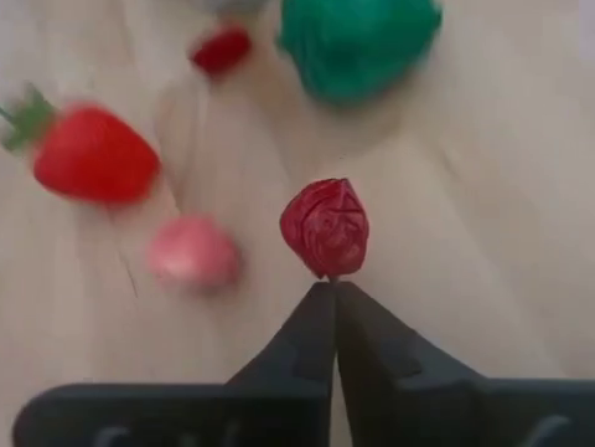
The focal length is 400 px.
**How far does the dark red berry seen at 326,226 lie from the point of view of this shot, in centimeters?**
9.6 cm.

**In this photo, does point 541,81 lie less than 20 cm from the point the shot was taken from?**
Yes.

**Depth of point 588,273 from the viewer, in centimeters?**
11.7 cm.

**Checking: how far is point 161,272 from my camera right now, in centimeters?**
13.2 cm.

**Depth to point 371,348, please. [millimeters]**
69 mm.

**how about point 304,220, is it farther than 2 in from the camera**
Yes.

